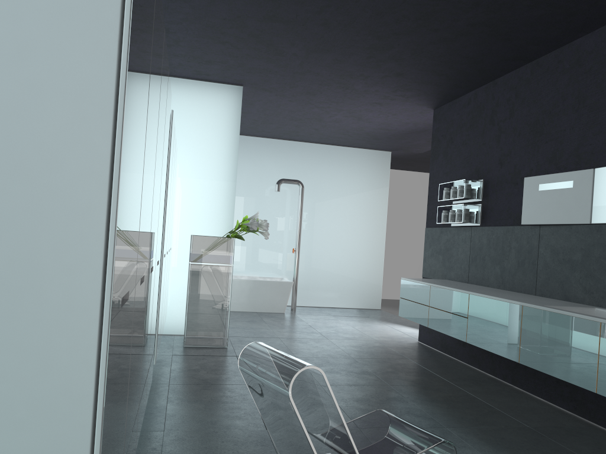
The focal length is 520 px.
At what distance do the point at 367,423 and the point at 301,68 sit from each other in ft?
16.0

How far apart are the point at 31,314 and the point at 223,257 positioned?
5755 millimetres

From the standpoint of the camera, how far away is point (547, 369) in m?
4.44

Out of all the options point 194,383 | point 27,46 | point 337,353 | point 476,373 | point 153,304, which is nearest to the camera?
point 27,46

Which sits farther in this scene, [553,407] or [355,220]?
[355,220]

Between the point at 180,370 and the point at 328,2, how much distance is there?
161 inches

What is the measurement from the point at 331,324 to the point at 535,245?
15.2 ft

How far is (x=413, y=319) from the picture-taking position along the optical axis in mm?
7047

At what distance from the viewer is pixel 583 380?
13.3 ft

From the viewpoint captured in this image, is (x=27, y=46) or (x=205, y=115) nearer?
(x=27, y=46)

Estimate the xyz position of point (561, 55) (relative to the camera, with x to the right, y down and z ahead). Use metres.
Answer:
(2.78, -1.97, 5.65)

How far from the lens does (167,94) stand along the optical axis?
338 cm

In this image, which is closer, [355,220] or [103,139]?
[103,139]

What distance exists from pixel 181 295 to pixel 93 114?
6.60 m

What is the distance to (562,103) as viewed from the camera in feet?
18.3

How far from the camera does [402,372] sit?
636 centimetres

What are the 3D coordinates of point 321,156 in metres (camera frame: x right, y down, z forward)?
(0.43, -1.88, 12.12)

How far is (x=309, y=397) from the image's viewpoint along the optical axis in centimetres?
309

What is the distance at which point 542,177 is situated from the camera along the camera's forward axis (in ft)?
18.5

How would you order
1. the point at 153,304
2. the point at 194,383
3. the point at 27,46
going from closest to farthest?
the point at 27,46 → the point at 153,304 → the point at 194,383

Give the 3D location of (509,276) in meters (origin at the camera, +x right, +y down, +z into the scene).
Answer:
(2.46, 0.45, 6.25)

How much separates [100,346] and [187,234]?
6435 millimetres

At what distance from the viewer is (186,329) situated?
6.97m
